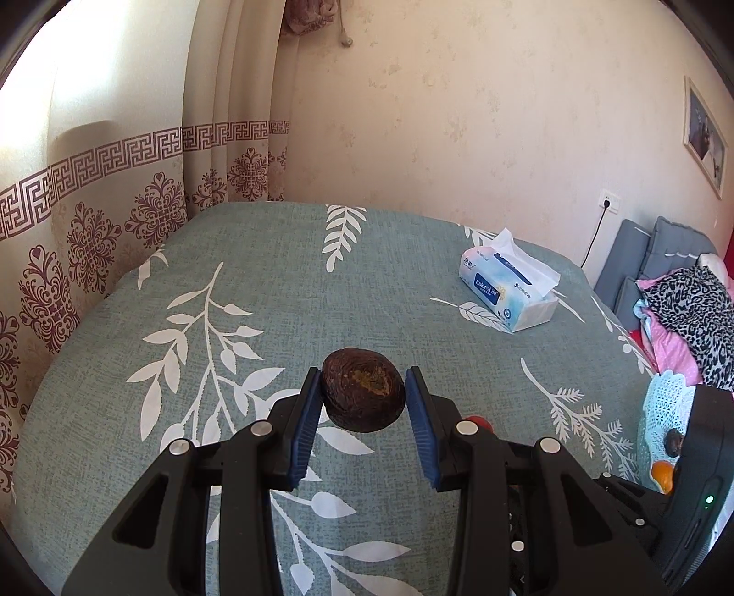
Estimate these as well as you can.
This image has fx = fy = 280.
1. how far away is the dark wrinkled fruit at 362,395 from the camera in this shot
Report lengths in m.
Around 0.110m.
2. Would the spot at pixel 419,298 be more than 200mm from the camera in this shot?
yes
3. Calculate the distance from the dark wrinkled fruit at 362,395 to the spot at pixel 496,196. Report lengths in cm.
Around 117.9cm, point to point.
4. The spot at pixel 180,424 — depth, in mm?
Looks like 167mm.
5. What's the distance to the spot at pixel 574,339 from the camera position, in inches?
Maybe 12.3in.
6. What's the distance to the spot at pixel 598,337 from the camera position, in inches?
It's 12.9in away.
